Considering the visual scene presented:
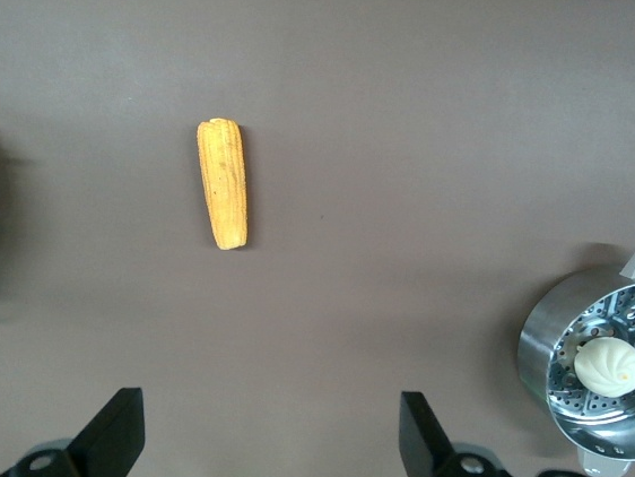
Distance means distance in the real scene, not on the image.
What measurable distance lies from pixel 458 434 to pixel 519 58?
20.36 inches

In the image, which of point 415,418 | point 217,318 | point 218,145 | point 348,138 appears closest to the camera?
point 415,418

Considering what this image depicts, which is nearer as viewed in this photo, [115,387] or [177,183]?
[177,183]

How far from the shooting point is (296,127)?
0.546m

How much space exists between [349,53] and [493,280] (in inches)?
13.72

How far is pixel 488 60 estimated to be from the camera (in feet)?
1.762

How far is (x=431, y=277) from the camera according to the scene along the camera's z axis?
58.9 centimetres

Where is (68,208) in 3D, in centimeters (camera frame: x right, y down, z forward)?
(-32.5, -3.9, 55.7)

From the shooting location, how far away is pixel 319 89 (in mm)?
538

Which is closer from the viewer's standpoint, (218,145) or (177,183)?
(218,145)

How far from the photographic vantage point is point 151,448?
2.061 feet

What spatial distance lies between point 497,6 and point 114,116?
484 mm

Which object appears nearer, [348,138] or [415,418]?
[415,418]

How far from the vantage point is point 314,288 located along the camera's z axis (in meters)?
0.588

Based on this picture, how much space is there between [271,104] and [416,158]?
0.193m

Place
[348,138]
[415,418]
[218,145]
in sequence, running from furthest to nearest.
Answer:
[348,138]
[218,145]
[415,418]

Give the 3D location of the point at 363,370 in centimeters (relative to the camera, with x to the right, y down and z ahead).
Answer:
(6.4, 18.5, 61.3)

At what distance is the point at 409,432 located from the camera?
5.36 inches

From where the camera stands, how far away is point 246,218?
1.857ft

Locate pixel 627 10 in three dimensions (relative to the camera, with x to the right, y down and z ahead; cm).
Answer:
(36.9, -27.1, 53.1)

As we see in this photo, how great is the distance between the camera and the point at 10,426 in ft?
2.020

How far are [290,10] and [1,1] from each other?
34.4 centimetres

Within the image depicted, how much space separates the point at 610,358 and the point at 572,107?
324 millimetres
